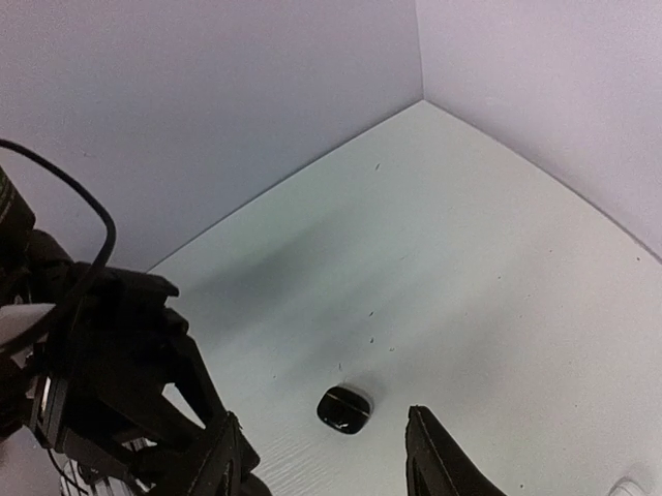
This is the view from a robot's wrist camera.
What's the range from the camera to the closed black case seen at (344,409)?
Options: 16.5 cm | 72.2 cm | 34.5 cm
34.5 cm
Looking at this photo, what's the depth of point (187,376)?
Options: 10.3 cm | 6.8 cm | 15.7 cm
15.7 cm
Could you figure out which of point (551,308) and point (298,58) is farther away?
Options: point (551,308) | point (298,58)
point (298,58)
